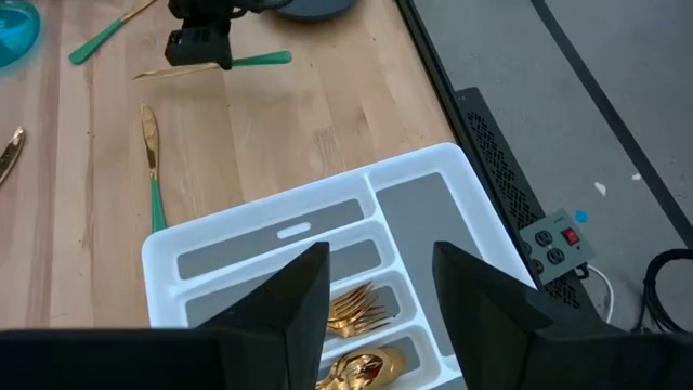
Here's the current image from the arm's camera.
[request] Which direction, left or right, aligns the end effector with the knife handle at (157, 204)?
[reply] Left
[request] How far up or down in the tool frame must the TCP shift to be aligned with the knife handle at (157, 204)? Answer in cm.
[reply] Down 11 centimeters
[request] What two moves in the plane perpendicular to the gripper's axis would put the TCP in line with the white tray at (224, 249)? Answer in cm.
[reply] Left 16 centimeters; down 15 centimeters
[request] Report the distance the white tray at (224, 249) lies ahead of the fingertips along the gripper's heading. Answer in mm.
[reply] 278 millimeters
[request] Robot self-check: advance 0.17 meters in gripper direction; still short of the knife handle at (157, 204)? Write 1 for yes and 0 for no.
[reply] 1
